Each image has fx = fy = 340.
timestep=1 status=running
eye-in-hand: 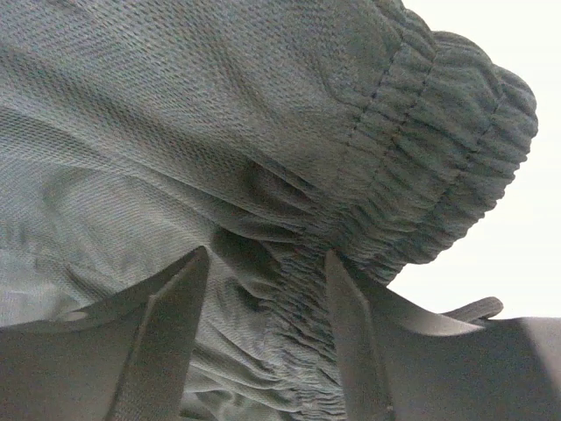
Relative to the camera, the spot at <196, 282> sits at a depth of 129 millimeters.
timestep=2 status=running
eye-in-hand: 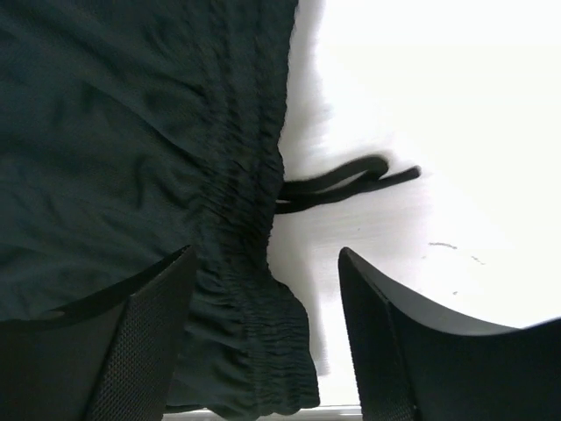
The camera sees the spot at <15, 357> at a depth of 50 millimeters.
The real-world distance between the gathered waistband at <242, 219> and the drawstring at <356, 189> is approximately 66 millimeters.
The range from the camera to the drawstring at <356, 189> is 186 millimeters.
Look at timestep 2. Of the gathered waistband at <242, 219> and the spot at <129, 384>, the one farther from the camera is the gathered waistband at <242, 219>.
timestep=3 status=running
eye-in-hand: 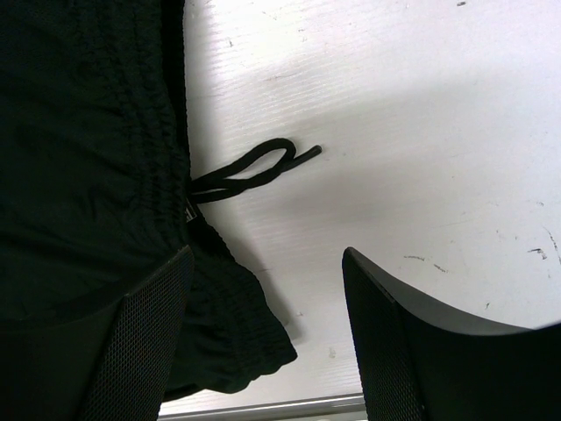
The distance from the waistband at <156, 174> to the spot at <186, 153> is 28 millimeters.
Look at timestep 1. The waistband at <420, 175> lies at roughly 111 millimeters from the camera.
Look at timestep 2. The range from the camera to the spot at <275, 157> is 180 millimeters.
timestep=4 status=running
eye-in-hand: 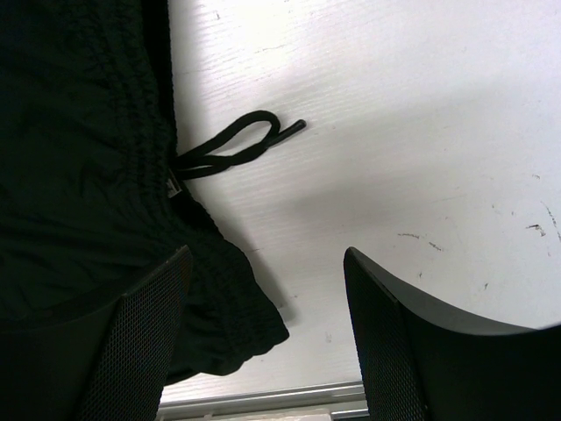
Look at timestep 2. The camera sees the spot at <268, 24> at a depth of 148 millimeters.
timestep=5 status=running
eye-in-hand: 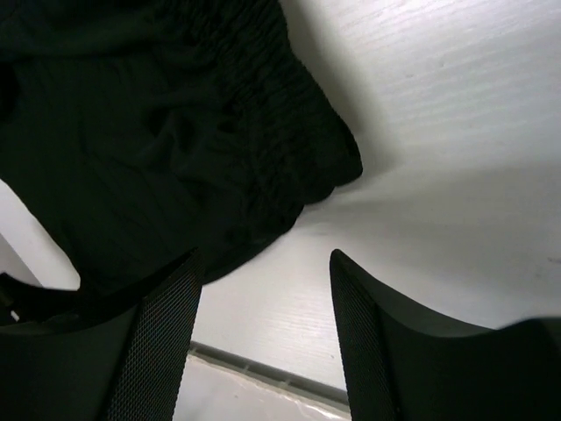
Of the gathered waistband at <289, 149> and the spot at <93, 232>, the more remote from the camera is the spot at <93, 232>.
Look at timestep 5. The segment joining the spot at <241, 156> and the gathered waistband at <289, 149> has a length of 30 millimeters.
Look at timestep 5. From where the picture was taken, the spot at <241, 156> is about 163 millimeters away.
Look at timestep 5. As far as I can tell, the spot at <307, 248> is 216 millimeters from the camera.
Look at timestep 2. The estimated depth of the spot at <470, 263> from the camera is 198 millimeters.
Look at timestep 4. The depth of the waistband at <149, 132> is 203 millimeters.
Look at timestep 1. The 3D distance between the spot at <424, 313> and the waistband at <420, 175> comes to 48 millimeters.
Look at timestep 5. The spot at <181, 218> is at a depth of 260 millimeters.
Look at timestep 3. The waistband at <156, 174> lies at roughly 210 millimeters from the camera.
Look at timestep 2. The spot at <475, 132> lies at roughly 164 millimeters from the camera.
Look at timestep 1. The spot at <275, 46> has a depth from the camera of 97 millimeters.
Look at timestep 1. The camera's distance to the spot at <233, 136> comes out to 117 millimeters.
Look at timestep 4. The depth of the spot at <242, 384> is 334 millimeters.
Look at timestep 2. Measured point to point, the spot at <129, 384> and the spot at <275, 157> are 125 millimeters apart.
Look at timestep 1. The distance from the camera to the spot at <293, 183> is 126 millimeters.
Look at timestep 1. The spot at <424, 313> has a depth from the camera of 80 millimeters.
